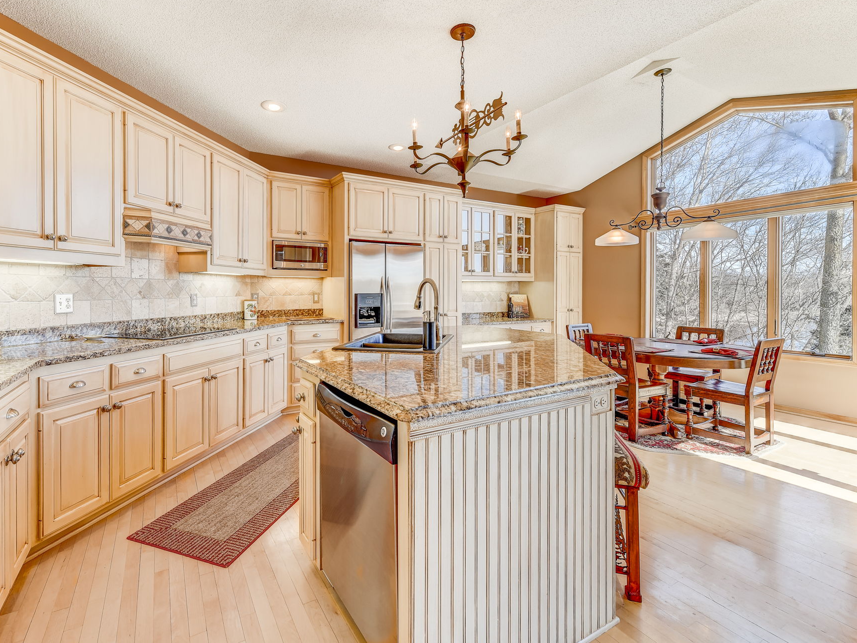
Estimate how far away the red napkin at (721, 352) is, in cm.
326.5
